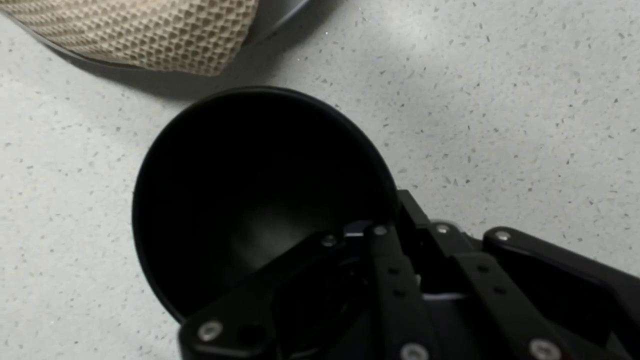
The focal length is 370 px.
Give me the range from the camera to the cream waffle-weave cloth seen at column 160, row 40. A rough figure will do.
The camera is separated from the cream waffle-weave cloth seen at column 160, row 40 by 18 centimeters.
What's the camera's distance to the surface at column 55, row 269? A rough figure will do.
The surface at column 55, row 269 has a depth from the camera of 24 centimeters.
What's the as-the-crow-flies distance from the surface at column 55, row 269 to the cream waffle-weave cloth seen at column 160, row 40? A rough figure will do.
The straight-line distance between the surface at column 55, row 269 and the cream waffle-weave cloth seen at column 160, row 40 is 17 centimeters.
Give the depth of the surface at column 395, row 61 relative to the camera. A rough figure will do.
Along the camera's viewing axis, the surface at column 395, row 61 is 21 centimeters out.
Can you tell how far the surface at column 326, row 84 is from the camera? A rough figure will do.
In camera coordinates, the surface at column 326, row 84 has a depth of 22 centimeters.
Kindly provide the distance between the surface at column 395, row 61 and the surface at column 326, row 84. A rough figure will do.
Straight-line distance, the surface at column 395, row 61 to the surface at column 326, row 84: 4 centimeters.
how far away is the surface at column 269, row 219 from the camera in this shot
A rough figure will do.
Judging by eye, the surface at column 269, row 219 is 20 centimeters from the camera.
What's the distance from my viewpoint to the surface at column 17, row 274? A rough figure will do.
In this image, the depth of the surface at column 17, row 274 is roughly 24 centimeters.
